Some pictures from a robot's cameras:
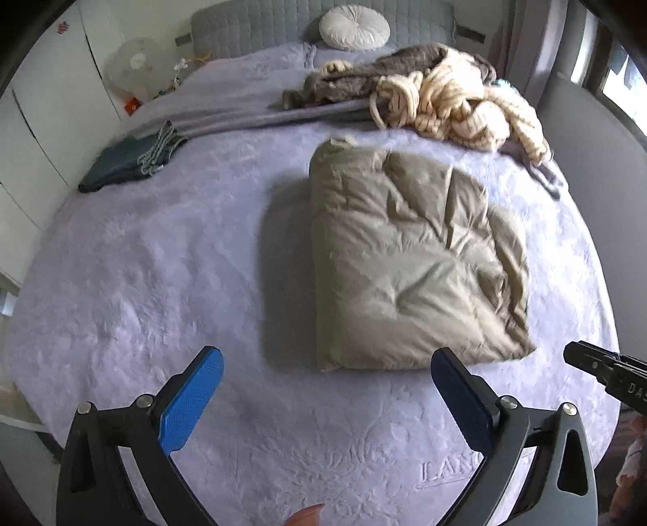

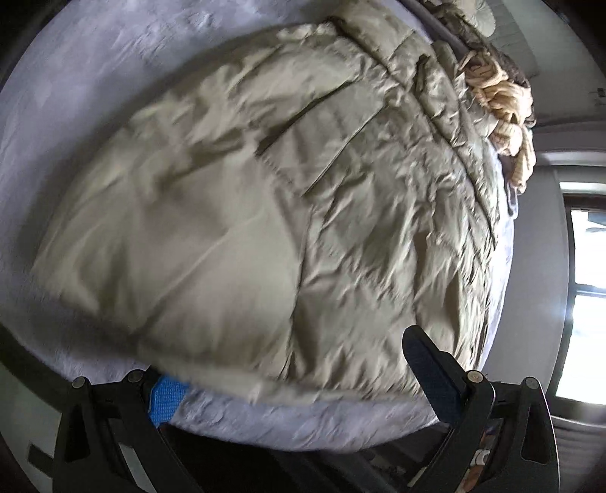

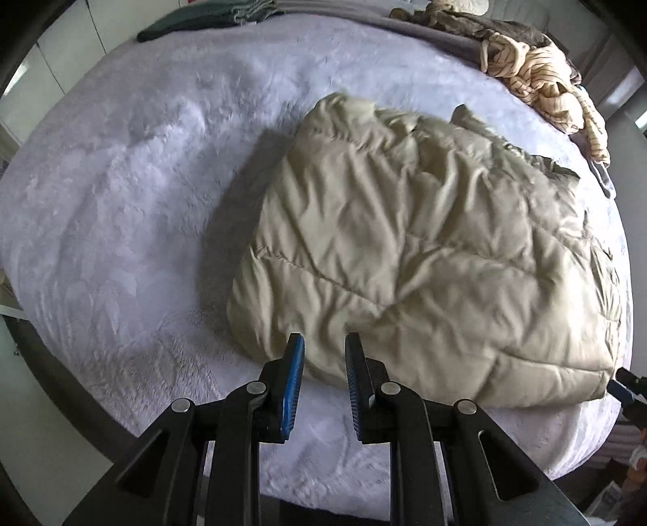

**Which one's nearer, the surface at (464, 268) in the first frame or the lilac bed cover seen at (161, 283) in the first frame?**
The surface at (464, 268) in the first frame

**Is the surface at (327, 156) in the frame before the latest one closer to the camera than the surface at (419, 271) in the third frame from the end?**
Yes

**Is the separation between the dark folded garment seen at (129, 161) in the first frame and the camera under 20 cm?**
No

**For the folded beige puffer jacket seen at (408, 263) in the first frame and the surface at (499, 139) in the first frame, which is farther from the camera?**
The surface at (499, 139) in the first frame

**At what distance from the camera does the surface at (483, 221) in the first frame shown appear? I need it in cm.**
27.4 cm

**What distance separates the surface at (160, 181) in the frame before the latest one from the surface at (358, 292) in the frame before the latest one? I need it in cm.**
11.7 cm

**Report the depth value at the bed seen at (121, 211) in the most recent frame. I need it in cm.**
19.0 cm

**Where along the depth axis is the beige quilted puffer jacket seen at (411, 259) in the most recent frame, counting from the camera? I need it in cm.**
15.8 cm

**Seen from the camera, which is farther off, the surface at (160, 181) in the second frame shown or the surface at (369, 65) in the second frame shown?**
The surface at (369, 65) in the second frame shown

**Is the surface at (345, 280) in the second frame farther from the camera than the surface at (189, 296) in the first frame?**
No

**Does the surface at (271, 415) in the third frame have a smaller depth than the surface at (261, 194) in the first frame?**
Yes

